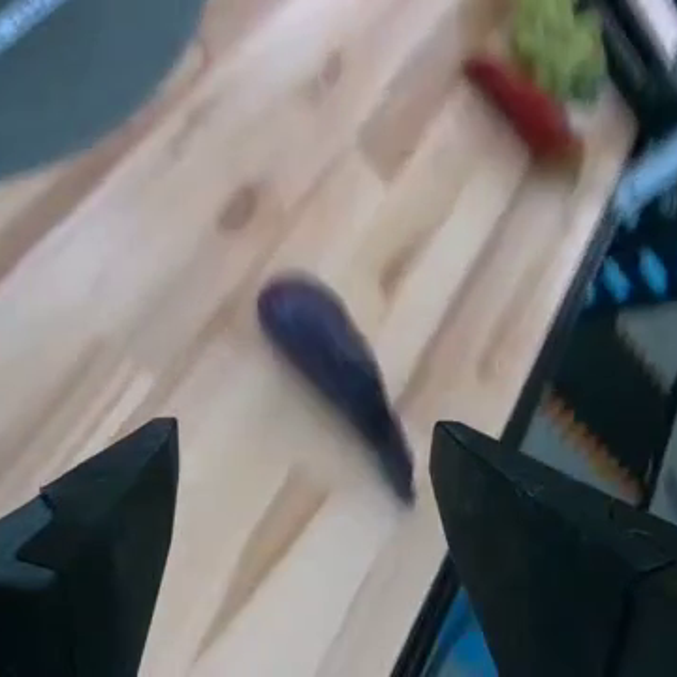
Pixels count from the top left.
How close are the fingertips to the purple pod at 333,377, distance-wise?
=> About 8.8 in.
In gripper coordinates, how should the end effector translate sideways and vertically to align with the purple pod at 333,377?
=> Right 1.1 in, then down 2.9 in.
